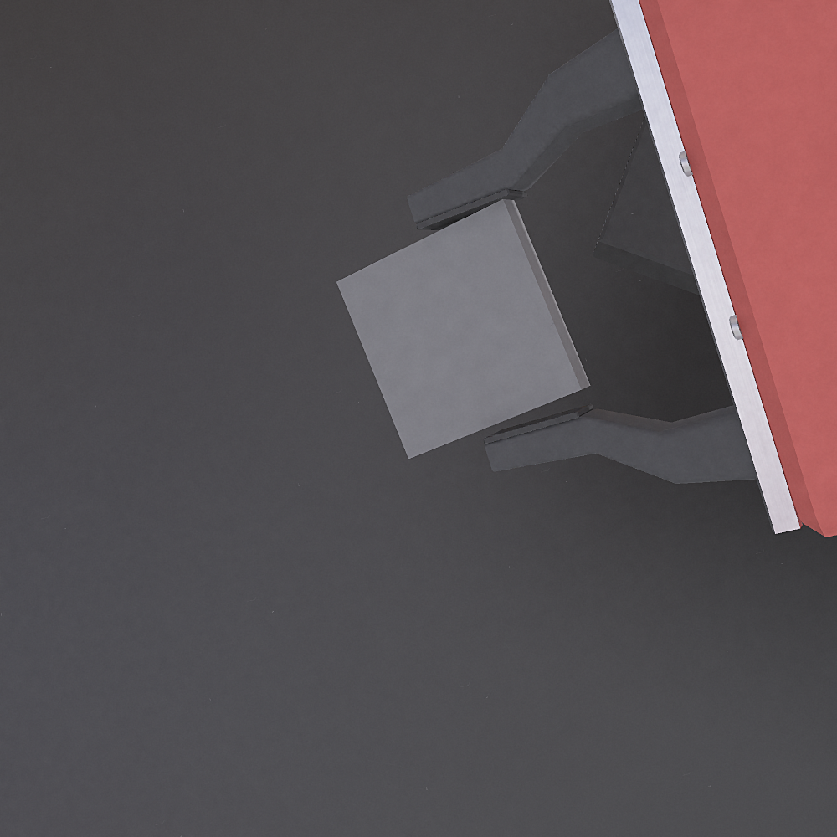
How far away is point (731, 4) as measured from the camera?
0.683 feet

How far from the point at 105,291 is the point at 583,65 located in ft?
3.645

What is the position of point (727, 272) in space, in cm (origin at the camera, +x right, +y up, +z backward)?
(6.1, 2.9, -21.8)

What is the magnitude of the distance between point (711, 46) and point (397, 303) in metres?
0.089

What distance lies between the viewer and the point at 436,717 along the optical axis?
1170mm

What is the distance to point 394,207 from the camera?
1.279 m

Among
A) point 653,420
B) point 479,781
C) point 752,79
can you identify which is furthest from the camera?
point 479,781

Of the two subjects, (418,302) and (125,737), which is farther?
(125,737)

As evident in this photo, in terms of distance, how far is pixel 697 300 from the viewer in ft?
4.108

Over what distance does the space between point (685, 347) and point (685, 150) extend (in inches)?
41.36

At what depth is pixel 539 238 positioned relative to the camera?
4.163 ft

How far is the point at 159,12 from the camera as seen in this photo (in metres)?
1.331

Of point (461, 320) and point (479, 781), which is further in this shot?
point (479, 781)

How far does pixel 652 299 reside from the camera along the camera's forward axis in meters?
1.253

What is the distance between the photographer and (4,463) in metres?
1.229

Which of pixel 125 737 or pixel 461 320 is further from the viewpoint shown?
pixel 125 737

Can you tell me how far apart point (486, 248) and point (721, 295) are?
2.11 inches

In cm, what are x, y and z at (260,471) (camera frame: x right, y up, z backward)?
(-17.4, -5.9, -122.3)

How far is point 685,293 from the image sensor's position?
4.113 ft

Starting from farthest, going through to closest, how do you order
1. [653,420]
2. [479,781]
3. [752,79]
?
[479,781], [653,420], [752,79]

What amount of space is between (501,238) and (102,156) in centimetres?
115.2

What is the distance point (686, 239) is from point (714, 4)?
4.4 centimetres

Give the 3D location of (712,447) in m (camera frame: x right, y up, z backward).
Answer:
(0.061, -0.006, -0.229)
